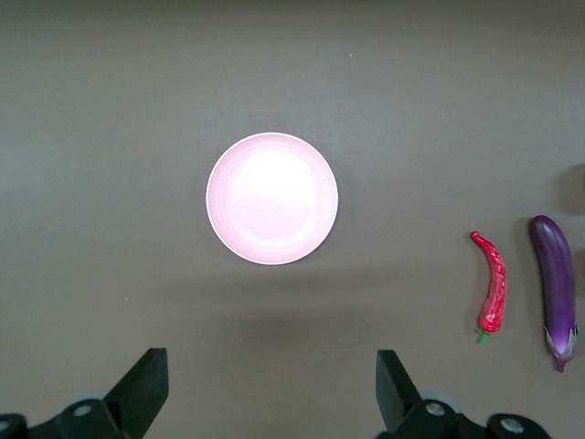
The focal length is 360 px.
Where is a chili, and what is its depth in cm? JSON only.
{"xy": [494, 284], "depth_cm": 54.3}
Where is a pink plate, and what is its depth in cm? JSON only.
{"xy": [271, 198], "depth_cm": 54.7}
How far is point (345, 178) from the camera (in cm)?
54.8
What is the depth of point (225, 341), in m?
0.57
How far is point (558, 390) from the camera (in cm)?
56.9
